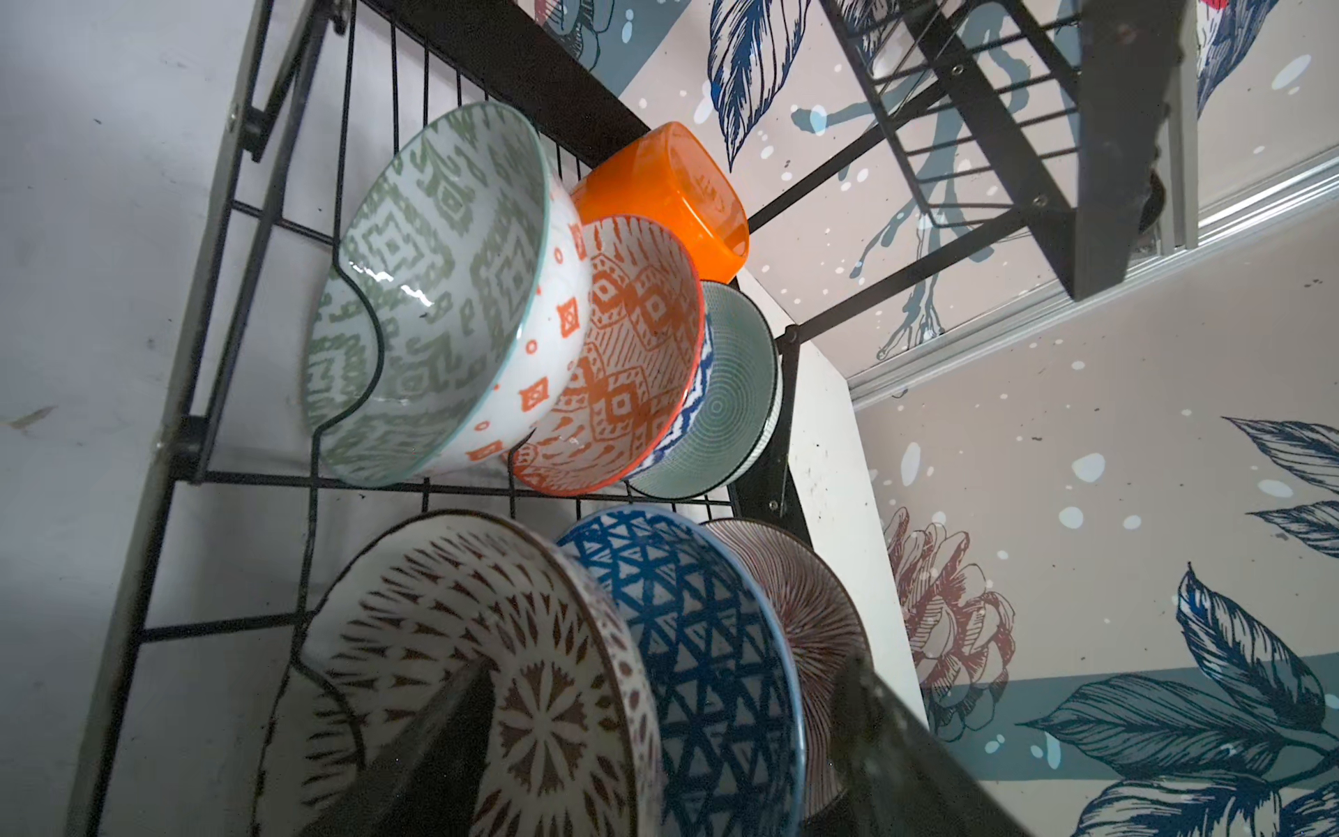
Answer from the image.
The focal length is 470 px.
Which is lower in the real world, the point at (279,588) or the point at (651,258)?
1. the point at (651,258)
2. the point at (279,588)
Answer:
2
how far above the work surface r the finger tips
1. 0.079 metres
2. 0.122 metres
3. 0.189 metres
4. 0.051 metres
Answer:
2
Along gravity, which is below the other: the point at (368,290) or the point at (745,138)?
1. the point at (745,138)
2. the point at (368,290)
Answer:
2
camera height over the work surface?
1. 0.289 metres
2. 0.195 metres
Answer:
2
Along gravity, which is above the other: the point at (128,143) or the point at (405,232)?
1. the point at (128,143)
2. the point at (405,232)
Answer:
2
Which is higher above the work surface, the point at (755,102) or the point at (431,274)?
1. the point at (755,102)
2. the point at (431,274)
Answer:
1
